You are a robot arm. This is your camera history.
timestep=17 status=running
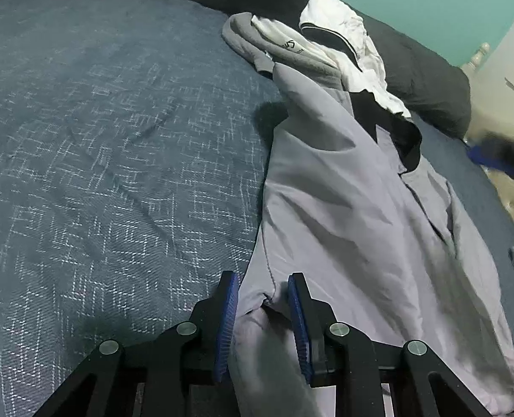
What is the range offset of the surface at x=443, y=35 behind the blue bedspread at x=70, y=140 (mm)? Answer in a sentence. The surface at x=443, y=35 sits 631 millimeters further back.
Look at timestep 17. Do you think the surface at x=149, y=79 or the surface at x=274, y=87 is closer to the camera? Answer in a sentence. The surface at x=149, y=79 sits closer.
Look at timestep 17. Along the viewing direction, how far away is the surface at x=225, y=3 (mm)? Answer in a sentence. It's about 472 millimeters away.
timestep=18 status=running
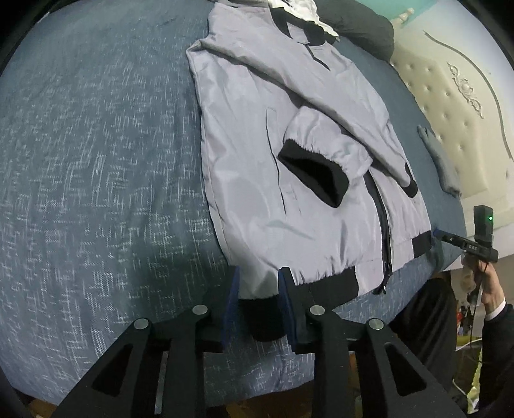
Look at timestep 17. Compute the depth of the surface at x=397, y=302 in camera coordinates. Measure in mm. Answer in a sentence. That's 145 millimeters.
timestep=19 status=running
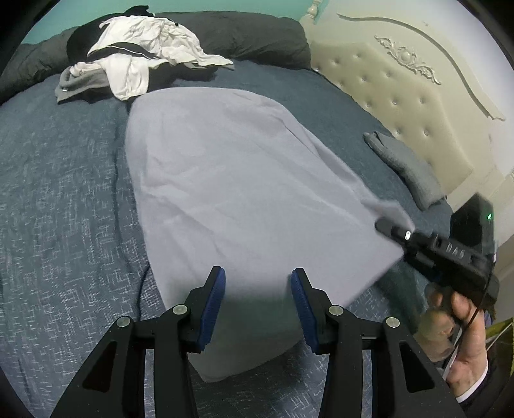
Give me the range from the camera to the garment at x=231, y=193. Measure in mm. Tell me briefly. Approximately 157 millimeters.
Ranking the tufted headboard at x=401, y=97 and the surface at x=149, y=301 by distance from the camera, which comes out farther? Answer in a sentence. The tufted headboard at x=401, y=97, it's more distant.
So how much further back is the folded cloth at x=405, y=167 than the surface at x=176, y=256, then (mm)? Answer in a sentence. Depth difference is 292 millimeters.
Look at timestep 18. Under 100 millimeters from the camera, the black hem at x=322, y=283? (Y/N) N
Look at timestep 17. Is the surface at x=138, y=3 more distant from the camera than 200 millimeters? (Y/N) Y
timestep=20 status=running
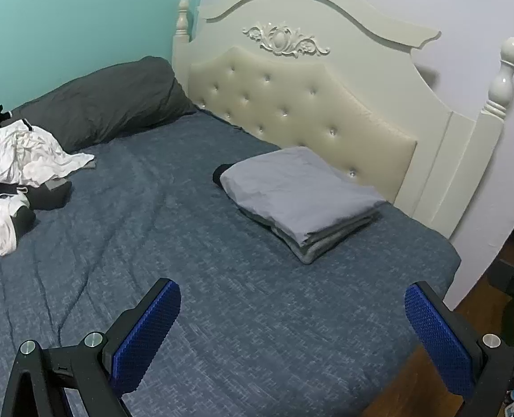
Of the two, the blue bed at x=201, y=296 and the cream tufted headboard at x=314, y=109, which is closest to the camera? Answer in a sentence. The nearer one is the blue bed.
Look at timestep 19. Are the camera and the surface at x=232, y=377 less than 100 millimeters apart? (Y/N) N
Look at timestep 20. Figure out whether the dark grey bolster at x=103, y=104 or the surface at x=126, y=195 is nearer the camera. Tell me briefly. The surface at x=126, y=195, I think.
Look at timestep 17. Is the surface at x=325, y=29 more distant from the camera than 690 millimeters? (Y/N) N
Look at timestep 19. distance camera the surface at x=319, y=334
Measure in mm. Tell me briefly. 64 millimeters or so.
